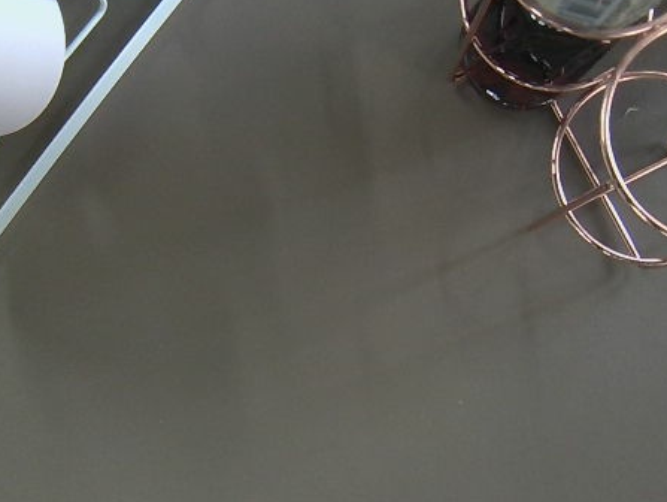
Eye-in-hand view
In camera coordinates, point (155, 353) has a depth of 36.2 centimeters.
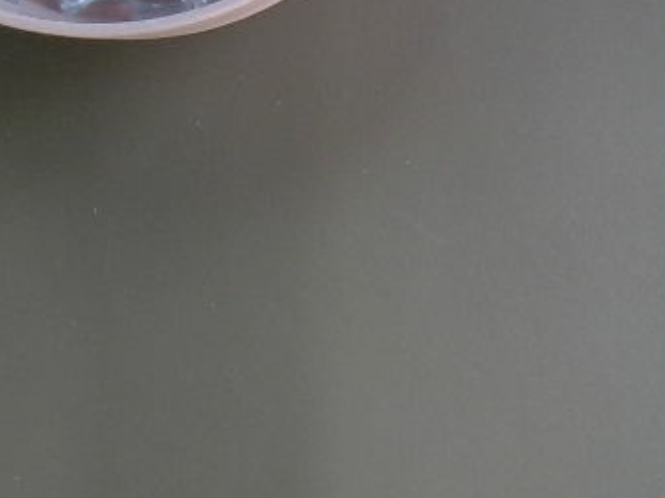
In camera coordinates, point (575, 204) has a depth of 34.2 centimeters.
